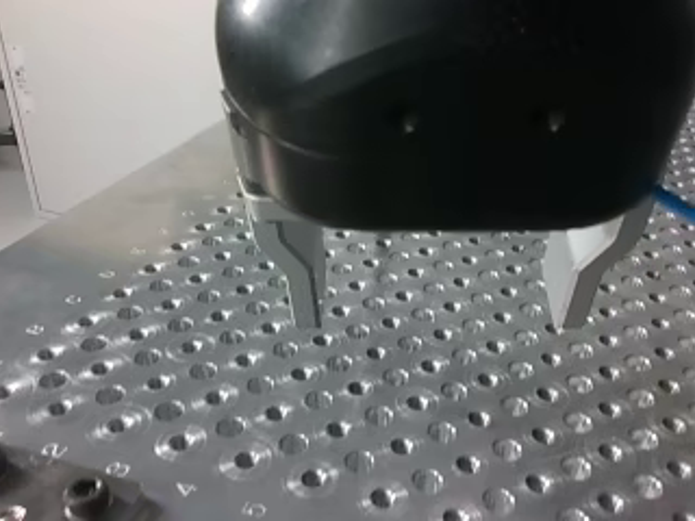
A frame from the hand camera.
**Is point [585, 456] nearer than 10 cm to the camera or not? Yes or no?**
no

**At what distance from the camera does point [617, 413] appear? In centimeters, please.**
Somewhere near 21.0 cm.

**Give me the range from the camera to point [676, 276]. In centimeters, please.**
Its depth is about 28.8 cm.

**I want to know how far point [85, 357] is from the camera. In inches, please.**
It's about 8.8 in away.

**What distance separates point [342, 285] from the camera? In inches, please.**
I'd estimate 10.6 in.

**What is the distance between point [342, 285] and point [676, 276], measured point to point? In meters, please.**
About 0.151 m apart.

